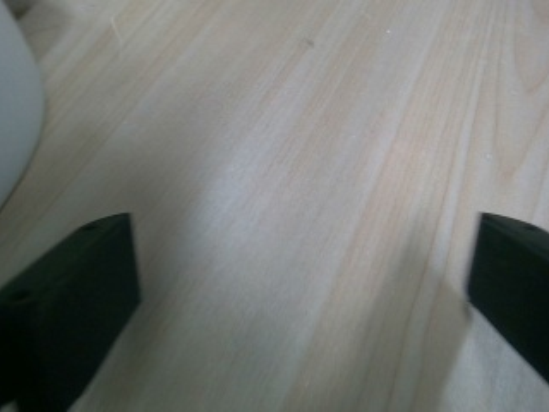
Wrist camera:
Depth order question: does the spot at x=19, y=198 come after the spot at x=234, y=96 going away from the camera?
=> No.
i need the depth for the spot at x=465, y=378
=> About 9.6 centimetres.
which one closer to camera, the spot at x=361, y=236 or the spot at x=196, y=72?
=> The spot at x=361, y=236.
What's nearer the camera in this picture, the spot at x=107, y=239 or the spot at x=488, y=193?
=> The spot at x=107, y=239.
